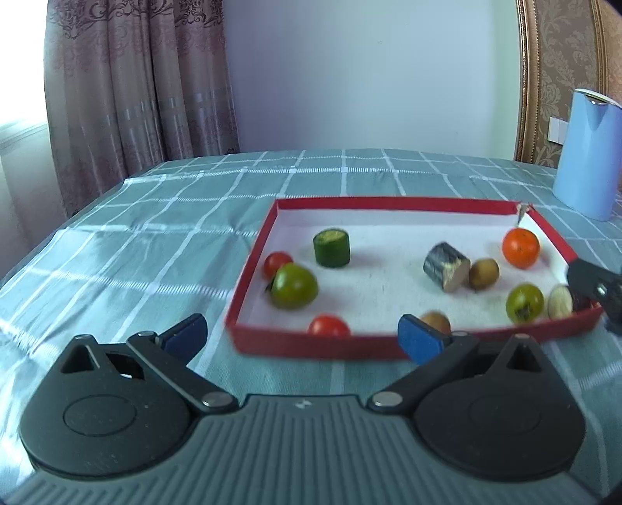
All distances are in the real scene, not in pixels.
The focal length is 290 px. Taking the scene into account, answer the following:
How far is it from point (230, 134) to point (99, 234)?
1.073 metres

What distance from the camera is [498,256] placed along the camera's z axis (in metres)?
0.259

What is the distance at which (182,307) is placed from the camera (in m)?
0.230

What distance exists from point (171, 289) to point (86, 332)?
0.097m

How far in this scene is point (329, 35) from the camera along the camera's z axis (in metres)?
0.929

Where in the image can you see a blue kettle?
(587, 154)

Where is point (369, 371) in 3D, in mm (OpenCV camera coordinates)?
(43, 81, 172)

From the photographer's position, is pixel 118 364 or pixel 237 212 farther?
pixel 237 212

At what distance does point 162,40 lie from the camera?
0.741 meters

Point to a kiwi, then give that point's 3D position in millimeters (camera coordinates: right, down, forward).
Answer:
(483, 273), at (154, 23, 212)

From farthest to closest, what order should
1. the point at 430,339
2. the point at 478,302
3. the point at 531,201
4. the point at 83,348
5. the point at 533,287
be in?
the point at 531,201
the point at 478,302
the point at 533,287
the point at 430,339
the point at 83,348

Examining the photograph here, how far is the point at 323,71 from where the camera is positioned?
102.2cm

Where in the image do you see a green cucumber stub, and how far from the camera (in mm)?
[331, 248], 250 mm

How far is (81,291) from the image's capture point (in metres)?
0.248

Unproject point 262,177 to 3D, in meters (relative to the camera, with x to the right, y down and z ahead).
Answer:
(-0.069, -0.119, 0.491)

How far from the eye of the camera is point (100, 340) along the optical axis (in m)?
0.194

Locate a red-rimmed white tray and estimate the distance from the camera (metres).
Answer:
(389, 204), 0.314 metres

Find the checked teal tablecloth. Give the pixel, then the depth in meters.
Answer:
(136,249), 0.317 meters

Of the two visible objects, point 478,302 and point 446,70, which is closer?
point 478,302

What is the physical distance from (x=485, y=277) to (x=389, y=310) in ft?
0.300

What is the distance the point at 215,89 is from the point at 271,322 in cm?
127.9

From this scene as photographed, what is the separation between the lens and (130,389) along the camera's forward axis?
2.26 inches
